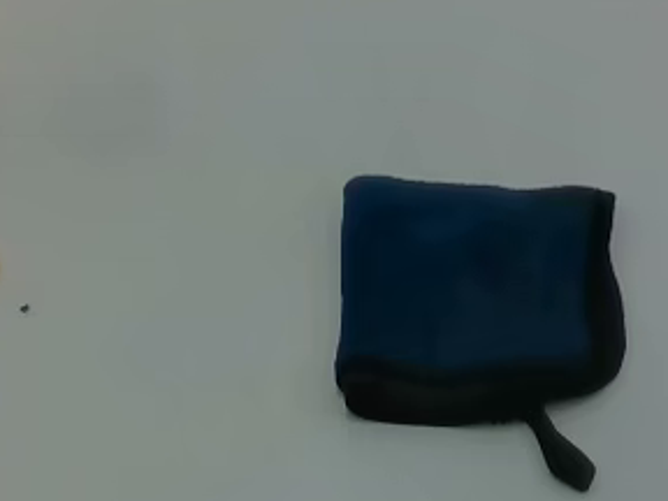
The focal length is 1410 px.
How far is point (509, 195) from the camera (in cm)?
59.7
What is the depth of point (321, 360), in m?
0.58
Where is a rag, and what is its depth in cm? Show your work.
Location: (472, 295)
Endpoints: (339, 326), (624, 340)
Size in the image = sqrt((624 - 339)^2 + (340 - 326)^2) = 285 px
Actual size ≈ 11.4 cm
Depth = focal length * actual size / size in the image = 1410 * 11.4 / 285 = 56.4 cm
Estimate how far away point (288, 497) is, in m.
0.55
